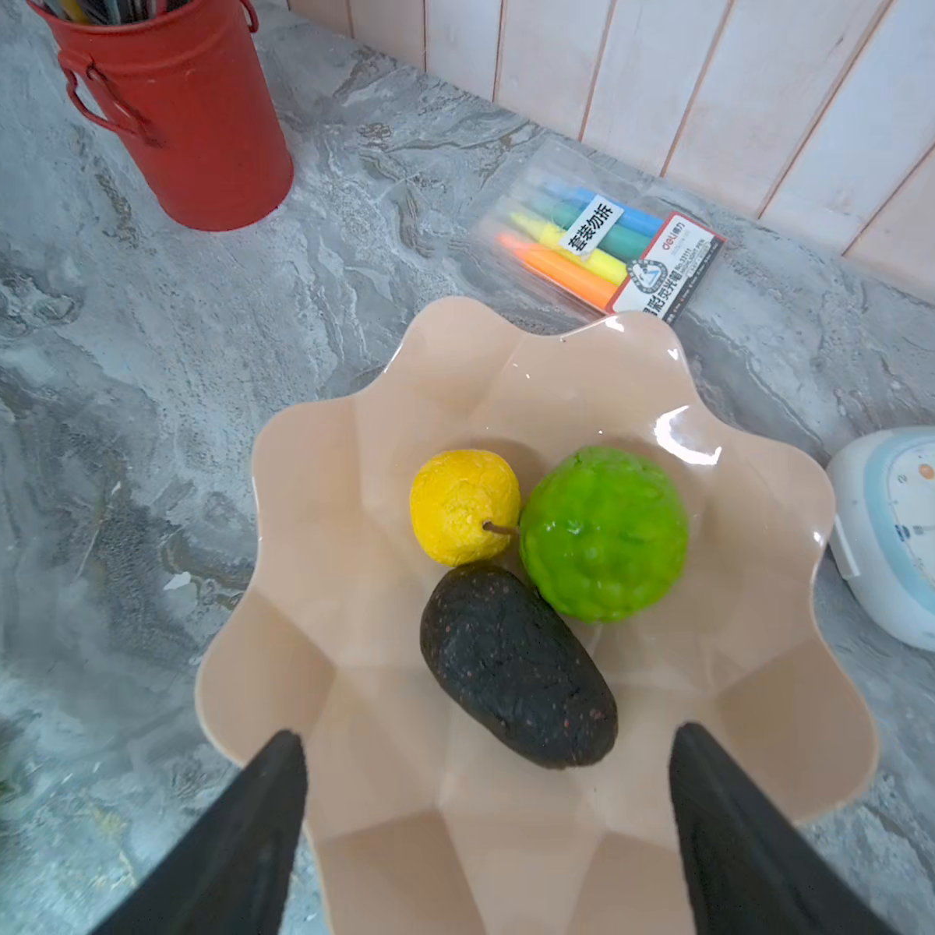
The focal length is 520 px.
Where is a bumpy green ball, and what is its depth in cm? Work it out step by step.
Location: (605, 523)
Opposite edges: (533, 580), (675, 489)
Span in the image = √((675 - 533)² + (580 - 489)²) = 169 px
Actual span ≈ 6.6 cm
Distance from the camera = focal length · actual span / span in the image = 520 · 6.6 / 169 = 20.3 cm
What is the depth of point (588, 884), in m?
0.189
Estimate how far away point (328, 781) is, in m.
0.194
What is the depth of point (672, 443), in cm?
25.4
